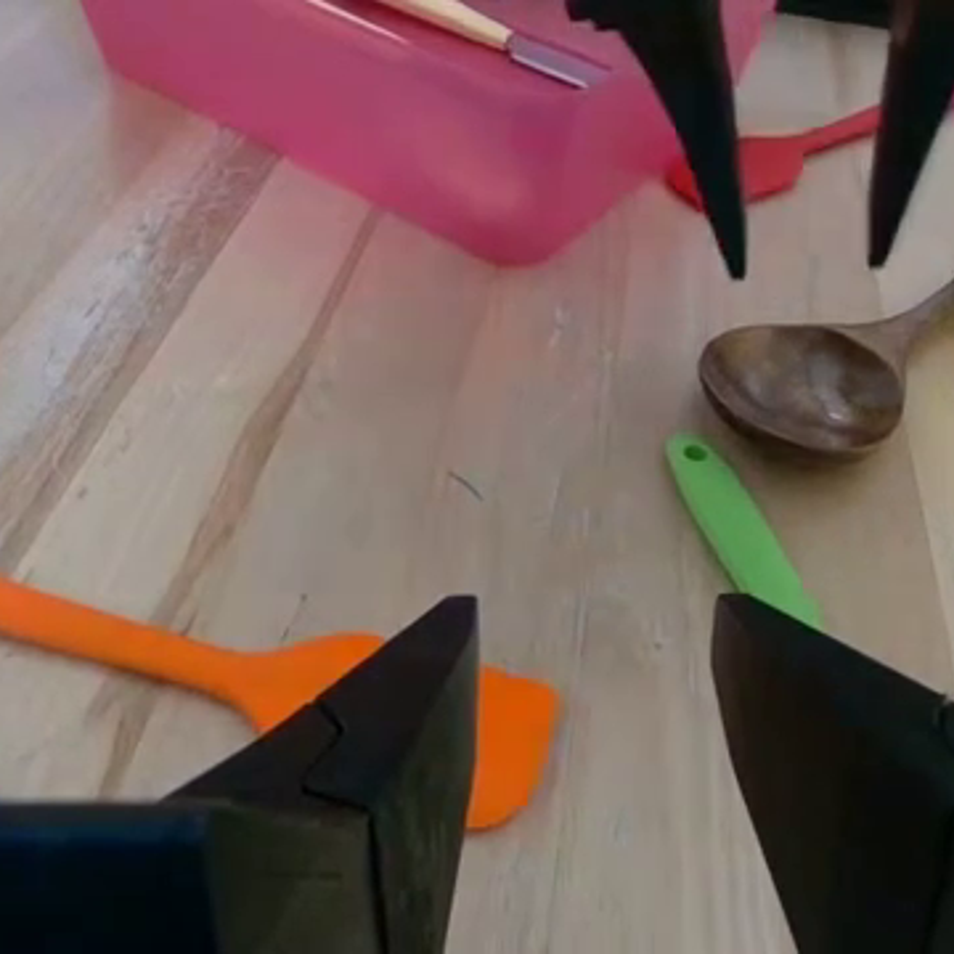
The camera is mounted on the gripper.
Relative to the gripper, how far over to the left or right is the wooden spoon near (820, 380) in cm? Roughly is fine. Digits only. Count left as positive.
-8
Give the depth of the wooden spoon near (820, 380) relative to the camera. Use cm. Roughly is fine. Digits only.
26
